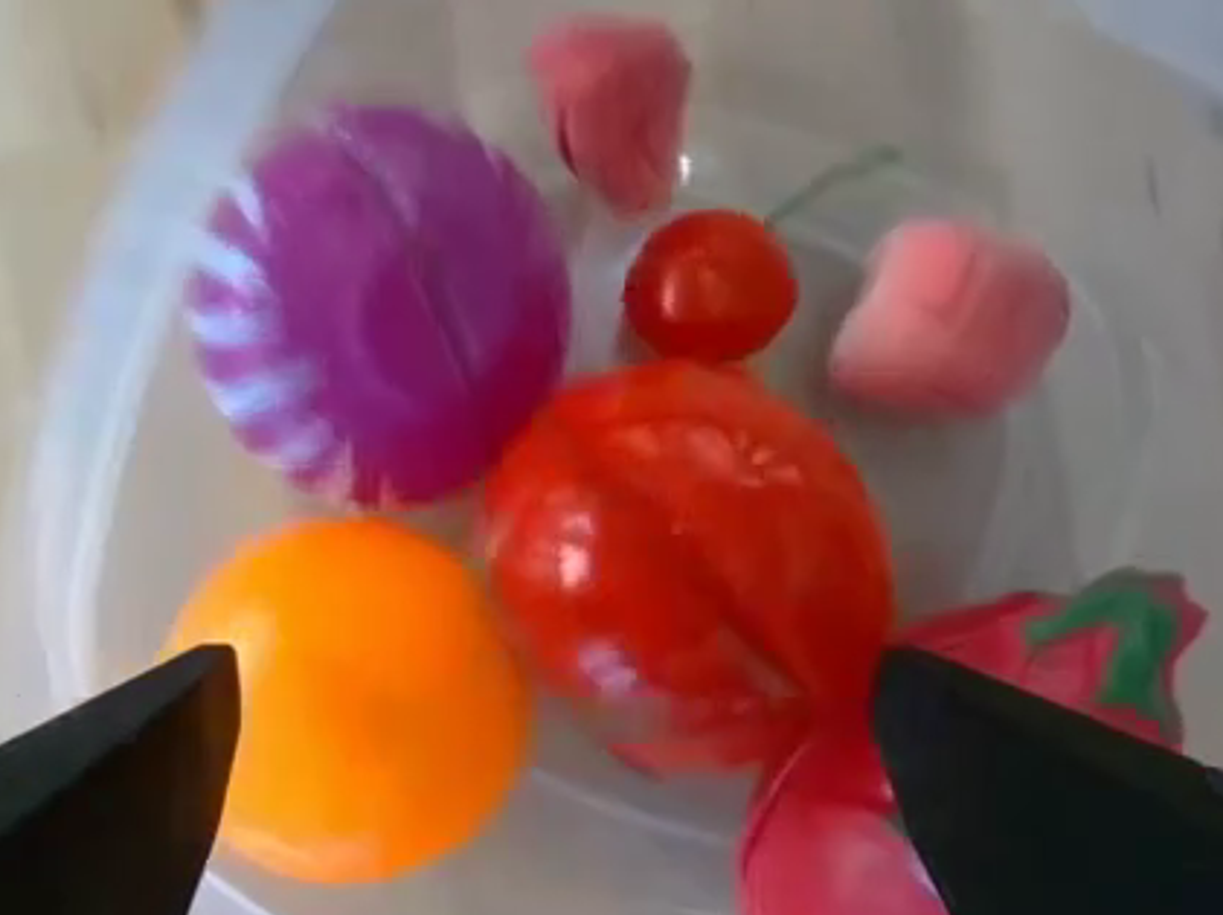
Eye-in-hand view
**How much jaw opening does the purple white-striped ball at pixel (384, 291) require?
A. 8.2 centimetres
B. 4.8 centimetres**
B. 4.8 centimetres

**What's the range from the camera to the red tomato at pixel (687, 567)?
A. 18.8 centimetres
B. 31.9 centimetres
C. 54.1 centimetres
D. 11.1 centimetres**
D. 11.1 centimetres

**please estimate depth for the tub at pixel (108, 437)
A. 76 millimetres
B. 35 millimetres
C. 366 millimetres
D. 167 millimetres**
D. 167 millimetres

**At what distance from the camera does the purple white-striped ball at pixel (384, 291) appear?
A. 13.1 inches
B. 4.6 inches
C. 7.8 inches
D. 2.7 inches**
B. 4.6 inches

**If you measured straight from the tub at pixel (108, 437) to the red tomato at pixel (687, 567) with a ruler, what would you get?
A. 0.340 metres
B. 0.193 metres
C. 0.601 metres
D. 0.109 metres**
D. 0.109 metres

